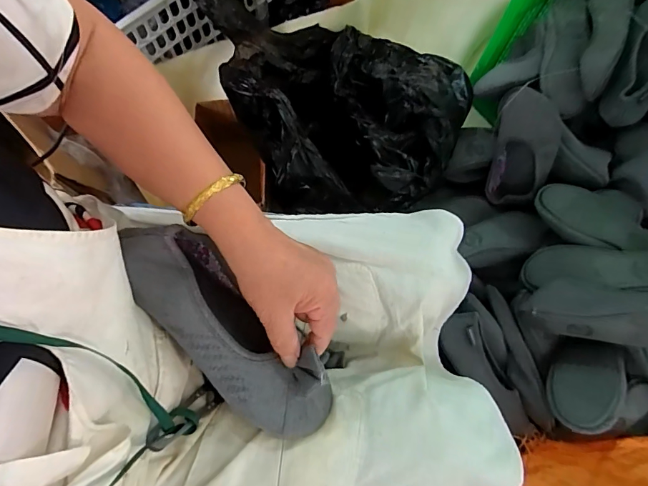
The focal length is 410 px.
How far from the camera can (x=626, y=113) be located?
26.68 inches

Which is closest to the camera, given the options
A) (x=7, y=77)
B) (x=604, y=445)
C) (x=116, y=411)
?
(x=7, y=77)

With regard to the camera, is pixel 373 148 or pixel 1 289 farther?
pixel 373 148

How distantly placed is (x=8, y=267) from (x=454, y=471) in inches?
14.44

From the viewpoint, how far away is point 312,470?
0.35m

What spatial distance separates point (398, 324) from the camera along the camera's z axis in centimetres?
42.9

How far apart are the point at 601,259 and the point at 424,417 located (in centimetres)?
44.7

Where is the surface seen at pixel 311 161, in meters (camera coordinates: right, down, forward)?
(-0.017, -0.113, 0.560)

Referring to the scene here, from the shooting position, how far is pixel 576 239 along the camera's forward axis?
26.29 inches

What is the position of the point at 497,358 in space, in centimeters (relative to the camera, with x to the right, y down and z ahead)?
(29.2, 19.5, 68.3)

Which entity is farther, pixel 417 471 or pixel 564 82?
pixel 564 82

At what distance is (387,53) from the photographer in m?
0.83

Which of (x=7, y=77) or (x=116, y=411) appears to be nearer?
(x=7, y=77)

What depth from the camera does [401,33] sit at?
3.160ft

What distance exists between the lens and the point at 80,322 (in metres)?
0.24

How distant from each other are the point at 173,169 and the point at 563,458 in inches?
25.95

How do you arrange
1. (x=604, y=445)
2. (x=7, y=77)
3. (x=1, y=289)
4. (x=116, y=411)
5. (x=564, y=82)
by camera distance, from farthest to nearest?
(x=564, y=82) → (x=604, y=445) → (x=116, y=411) → (x=7, y=77) → (x=1, y=289)

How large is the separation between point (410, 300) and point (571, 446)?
42.6 centimetres

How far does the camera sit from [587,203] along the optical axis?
0.69 metres

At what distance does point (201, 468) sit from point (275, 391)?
9.6 centimetres

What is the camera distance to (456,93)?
76.3 cm

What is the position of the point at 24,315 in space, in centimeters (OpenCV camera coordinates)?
(-14.8, 3.6, 20.1)

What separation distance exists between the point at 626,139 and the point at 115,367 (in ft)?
2.89
